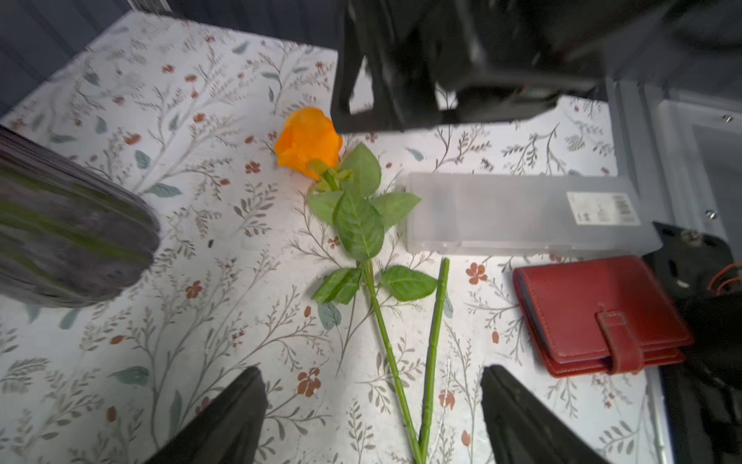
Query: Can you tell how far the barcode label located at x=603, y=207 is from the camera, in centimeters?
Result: Close to 22.5 centimeters.
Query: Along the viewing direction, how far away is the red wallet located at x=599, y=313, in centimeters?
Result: The red wallet located at x=599, y=313 sits about 19.1 centimeters away.
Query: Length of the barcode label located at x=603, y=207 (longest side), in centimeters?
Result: My estimate is 5.3 centimeters.
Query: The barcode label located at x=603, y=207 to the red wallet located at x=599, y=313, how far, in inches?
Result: approx 3.5 inches
